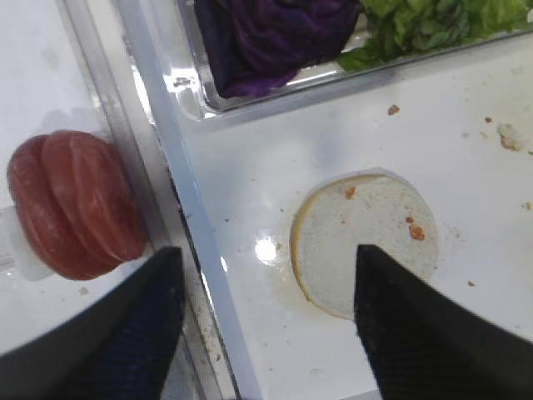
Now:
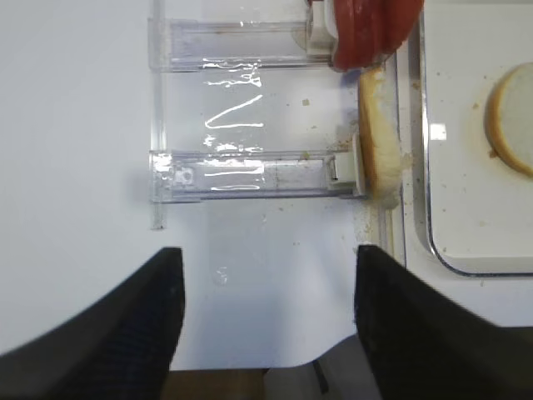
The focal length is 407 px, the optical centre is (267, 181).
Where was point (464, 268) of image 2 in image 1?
out of view
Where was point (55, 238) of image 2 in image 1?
out of view
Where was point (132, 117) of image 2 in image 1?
out of view
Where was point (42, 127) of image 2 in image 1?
out of view
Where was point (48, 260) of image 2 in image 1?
out of view
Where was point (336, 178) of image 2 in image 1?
out of view
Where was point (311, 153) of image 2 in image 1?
hidden
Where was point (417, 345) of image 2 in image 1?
on the gripper
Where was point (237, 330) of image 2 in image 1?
out of view
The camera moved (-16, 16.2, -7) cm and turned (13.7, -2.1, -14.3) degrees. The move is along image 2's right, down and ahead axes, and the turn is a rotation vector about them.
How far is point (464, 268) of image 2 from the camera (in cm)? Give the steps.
Same point in image 1: out of view, so can't triangulate
Estimated depth: about 29.5 cm
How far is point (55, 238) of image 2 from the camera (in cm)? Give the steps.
Same point in image 1: out of view, so can't triangulate
Estimated depth: about 30.9 cm
